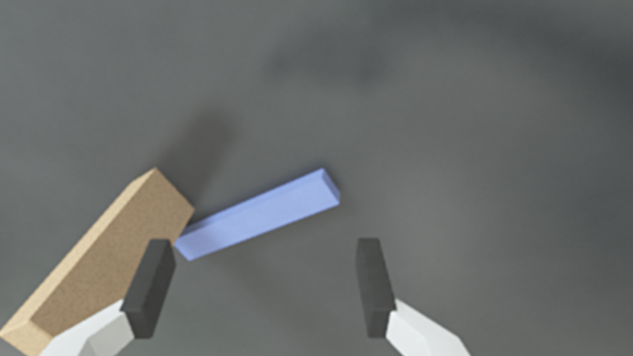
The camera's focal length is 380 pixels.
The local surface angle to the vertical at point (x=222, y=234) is 90 deg.
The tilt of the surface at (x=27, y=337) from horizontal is 0 deg.
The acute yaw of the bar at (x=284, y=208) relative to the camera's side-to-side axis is 31 deg.
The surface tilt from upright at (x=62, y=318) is 0 deg.
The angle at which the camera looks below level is 54 deg.
